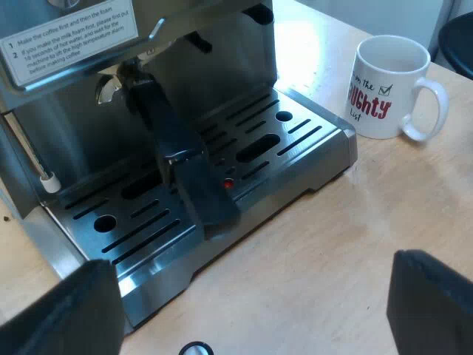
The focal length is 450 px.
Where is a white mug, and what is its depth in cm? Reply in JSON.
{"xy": [389, 86], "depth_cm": 48.8}
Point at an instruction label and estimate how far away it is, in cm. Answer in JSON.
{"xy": [70, 37], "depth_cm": 22.2}
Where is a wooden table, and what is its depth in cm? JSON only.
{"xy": [355, 244], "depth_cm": 44.3}
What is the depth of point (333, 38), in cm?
70.7
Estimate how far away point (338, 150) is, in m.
0.469
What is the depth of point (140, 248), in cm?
37.3
